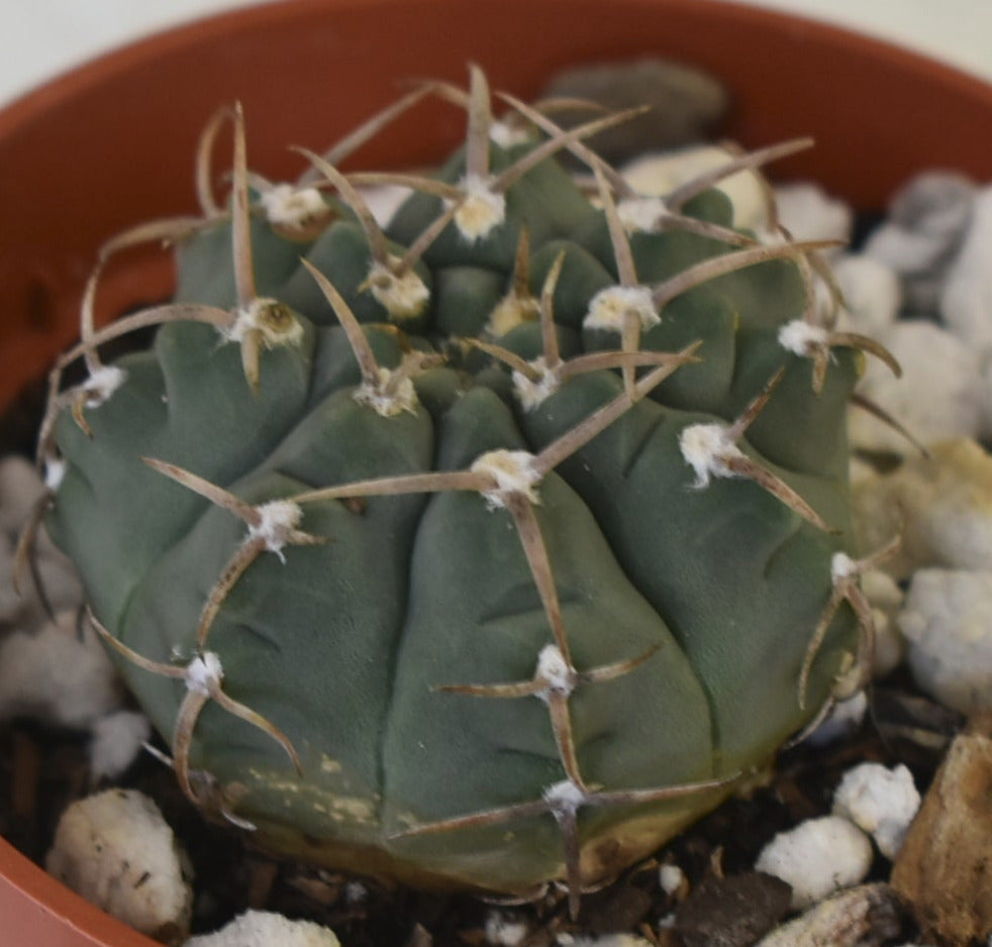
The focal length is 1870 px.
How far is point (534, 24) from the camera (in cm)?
17.1
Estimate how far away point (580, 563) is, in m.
0.105
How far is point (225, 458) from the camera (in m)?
0.112
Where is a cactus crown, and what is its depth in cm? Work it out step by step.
Pixel: (471, 504)
Edge pixels: (46, 455), (847, 540)
Span in the image = √((847 - 46)² + (540 - 455)²) = 805 px
True span ≈ 4.7 cm
Distance = focal length · true span / span in the image = 1870 · 4.7 / 805 = 10.9 cm
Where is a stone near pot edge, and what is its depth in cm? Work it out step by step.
Pixel: (653, 88)
Edge pixels: (541, 96), (727, 108)
Span in the image = √((727 - 541)² + (108 - 96)²) = 186 px
True span ≈ 1.7 cm
Distance = focal length · true span / span in the image = 1870 · 1.7 / 186 = 17.1 cm
